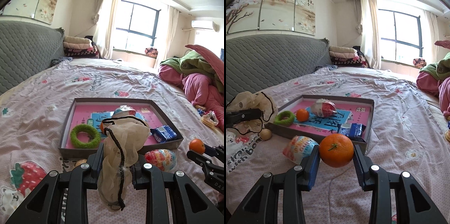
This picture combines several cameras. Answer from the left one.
Which sits closer to the camera, the egg-shaped toy at pixel (160, 159) or the bed sheet at pixel (33, 103), in this frame?
Answer: egg-shaped toy
What is the depth value of the box at pixel (164, 145)? Report lengths in inches. Round it. Just the number.
Answer: 9
Tell me the distance from the viewpoint to the point at (136, 80). Report lengths in inches. Round it. Just the number.
Answer: 28
